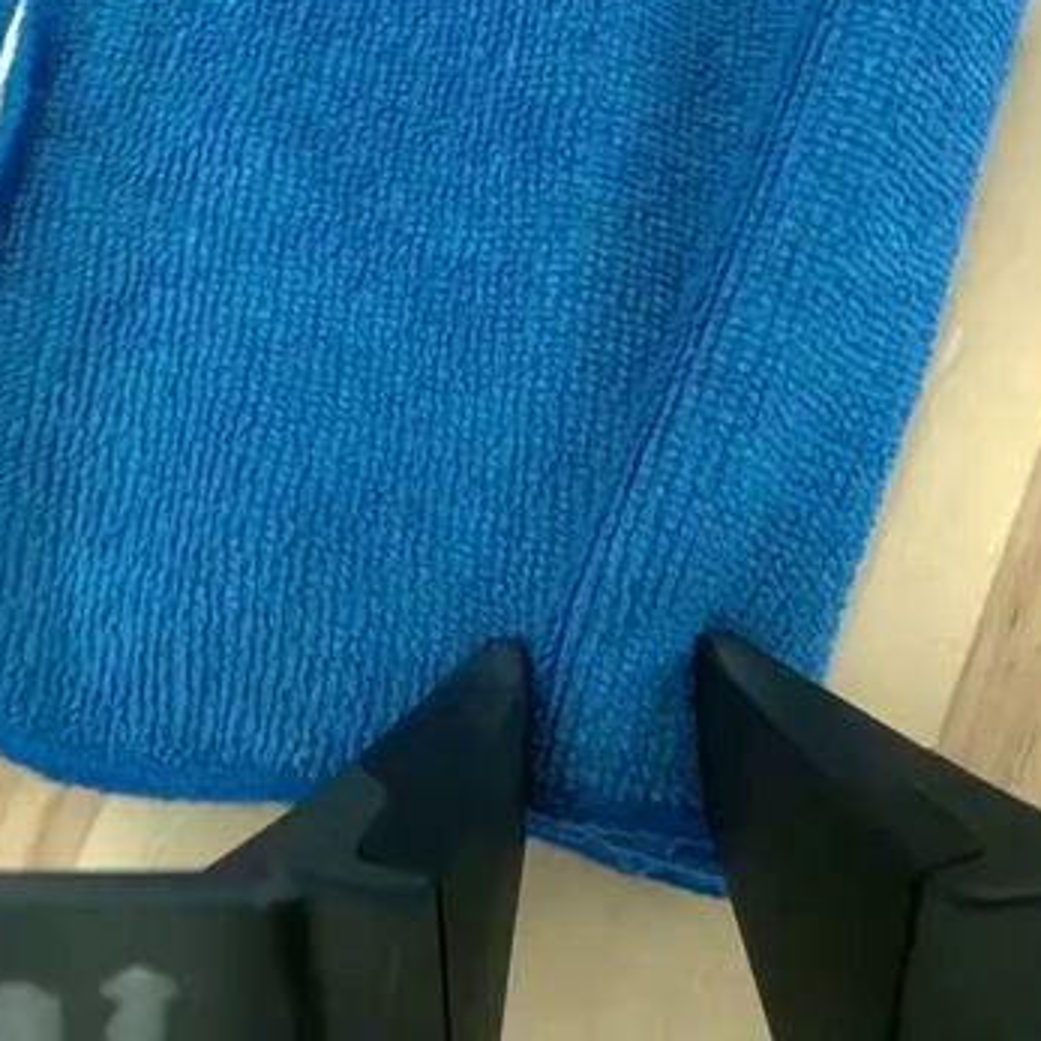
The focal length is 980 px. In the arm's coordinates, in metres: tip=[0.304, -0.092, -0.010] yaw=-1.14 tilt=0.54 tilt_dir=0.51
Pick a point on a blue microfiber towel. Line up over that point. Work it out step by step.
Blue microfiber towel: pixel (397, 277)
Where the gripper would land: (605, 680)
Gap right in the picture ≈ -0.024 m
Gap up in the picture ≈ 0.046 m
Picture right, in the arm's axes = (cos(yaw), sin(yaw)) = (cos(-1.14), sin(-1.14)) = (0.418, -0.909)
Picture up, in the arm's axes = (-sin(yaw), cos(yaw)) = (0.909, 0.418)
Move = gap right × picture right + gap up × picture up = -0.024 × (0.418, -0.909) + 0.046 × (0.909, 0.418) = (0.032, 0.041) m
Target = tip + move = (0.304, -0.092) + (0.032, 0.041) = (0.336, -0.051) m
Distance to move = √(0.032² + 0.041²) = 0.052 m
Lined up to begin with (within 0.02 m)? 0.052 ≥ 0.02, so no
